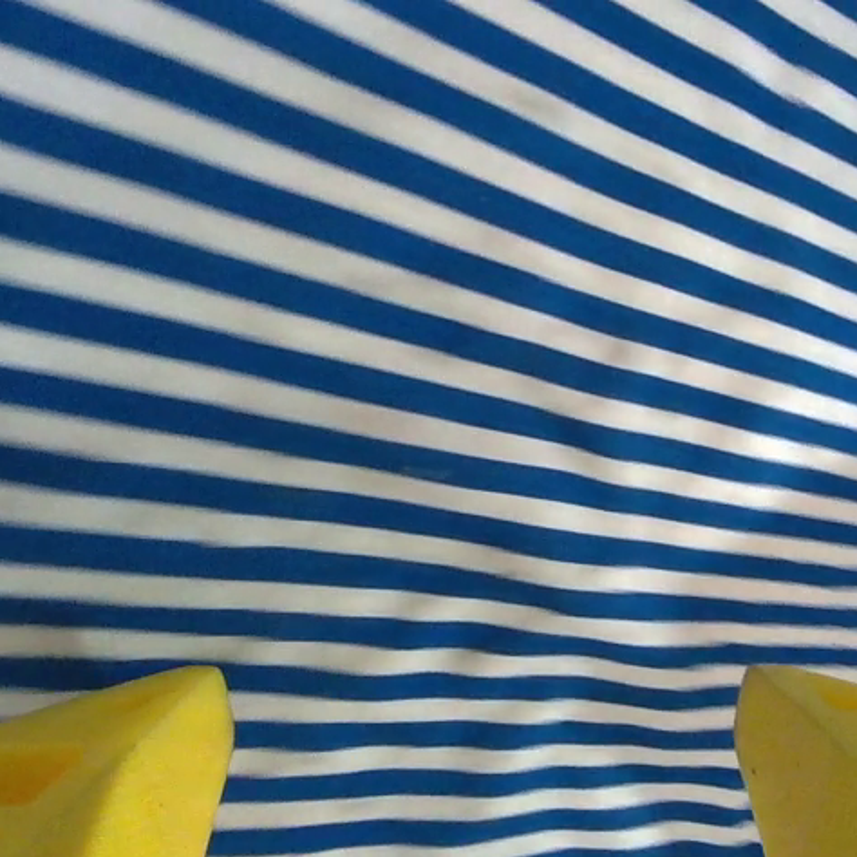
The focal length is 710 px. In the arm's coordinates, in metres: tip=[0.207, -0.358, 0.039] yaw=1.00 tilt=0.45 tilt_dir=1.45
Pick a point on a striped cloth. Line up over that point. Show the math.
Striped cloth: pixel (481, 375)
Going straight down, the gripper lands at: (426, 624)
Offset right in the picture ≈ 0.009 m
Offset up in the picture ≈ 0.040 m
Picture right, in the arm's axes = (cos(yaw), sin(yaw)) = (cos(1.00), sin(1.00)) = (0.540, 0.841)
Picture up, in the arm's axes = (-sin(yaw), cos(yaw)) = (-0.841, 0.540)
Move = offset right × picture right + offset up × picture up = 0.009 × (0.540, 0.841) + 0.040 × (-0.841, 0.540) = (-0.029, 0.029) m
Target = tip + move = (0.207, -0.358) + (-0.029, 0.029) = (0.178, -0.329) m
Length of the move = √((-0.029)² + 0.029²) = 0.041 m
Lined up before the move (within 0.02 m)? 0.041 ≥ 0.02, so no
